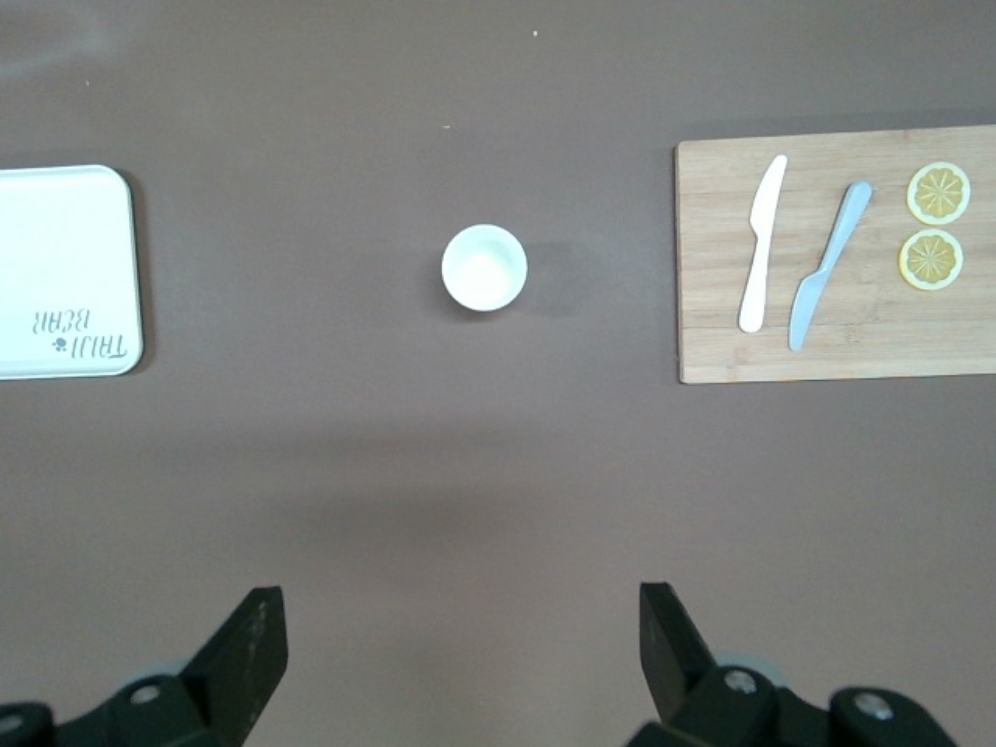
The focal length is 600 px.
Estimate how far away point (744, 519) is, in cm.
62.3
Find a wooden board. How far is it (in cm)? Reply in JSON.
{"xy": [876, 327], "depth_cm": 58.9}
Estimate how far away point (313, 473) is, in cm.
64.4
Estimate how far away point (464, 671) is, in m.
0.651
